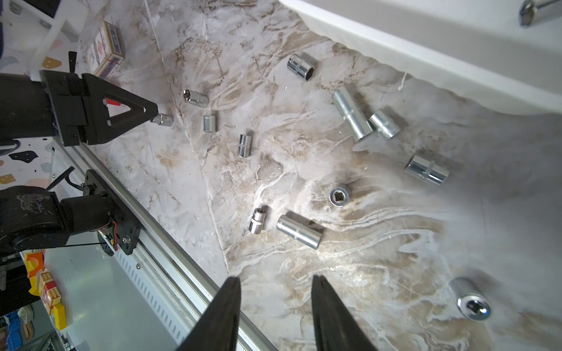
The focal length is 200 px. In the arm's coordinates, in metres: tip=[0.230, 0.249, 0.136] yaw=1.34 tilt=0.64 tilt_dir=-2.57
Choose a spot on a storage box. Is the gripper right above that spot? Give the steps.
Storage box: at (426, 55)
Going straight down, the gripper lands at: (334, 224)
Error right in the picture ≈ 0.063 m
Error up in the picture ≈ 0.111 m
Picture right, in the arm's axes = (cos(yaw), sin(yaw)) = (cos(1.34), sin(1.34)) = (0.229, 0.973)
Picture up, in the arm's axes = (-sin(yaw), cos(yaw)) = (-0.973, 0.229)
Move = error right * picture right + error up * picture up = 0.063 * (0.229, 0.973) + 0.111 * (-0.973, 0.229) = (-0.094, 0.087) m
Goal = tip + move = (0.230, 0.249) + (-0.094, 0.087) = (0.136, 0.336) m
Length of the move = sqrt((-0.094)^2 + 0.087^2) = 0.128 m
Lined up (within 0.02 m)? 0.128 >= 0.02, so no
